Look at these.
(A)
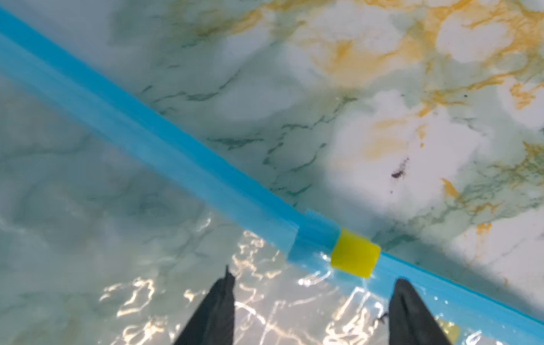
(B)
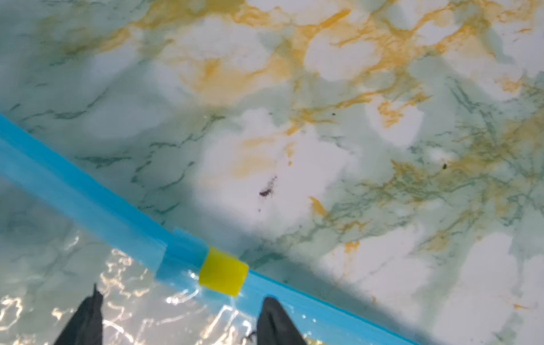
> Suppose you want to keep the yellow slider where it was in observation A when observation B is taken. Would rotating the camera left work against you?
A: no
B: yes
A: no
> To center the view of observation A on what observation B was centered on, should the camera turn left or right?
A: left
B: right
B: right
